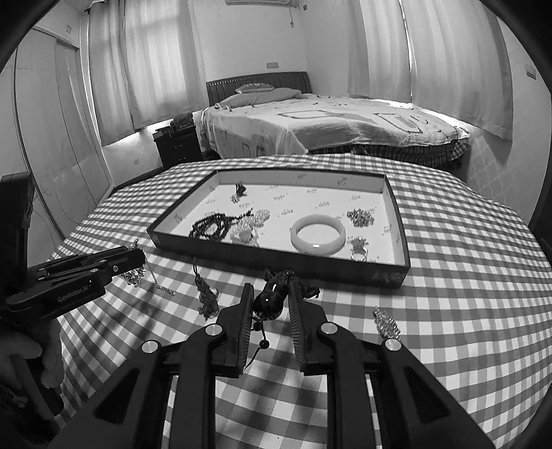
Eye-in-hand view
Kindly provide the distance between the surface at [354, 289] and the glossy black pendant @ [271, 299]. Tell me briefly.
About 11.6 cm.
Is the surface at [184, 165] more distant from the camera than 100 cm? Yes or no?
no
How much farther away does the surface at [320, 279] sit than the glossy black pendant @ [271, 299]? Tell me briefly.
Around 9.3 cm, I think.
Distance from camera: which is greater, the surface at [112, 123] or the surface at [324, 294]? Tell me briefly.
Probably the surface at [112, 123].
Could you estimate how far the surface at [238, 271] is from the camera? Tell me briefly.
Roughly 23.9 cm.
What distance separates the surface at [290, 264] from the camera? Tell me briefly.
21.0 cm or so.
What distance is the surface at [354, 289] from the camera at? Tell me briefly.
Estimated at 19.8 cm.
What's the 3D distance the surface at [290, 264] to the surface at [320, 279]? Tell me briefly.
About 3.6 cm apart.
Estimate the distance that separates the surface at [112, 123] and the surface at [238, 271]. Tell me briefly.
Looks like 257.6 cm.
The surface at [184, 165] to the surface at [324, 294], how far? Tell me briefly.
Looks like 69.6 cm.
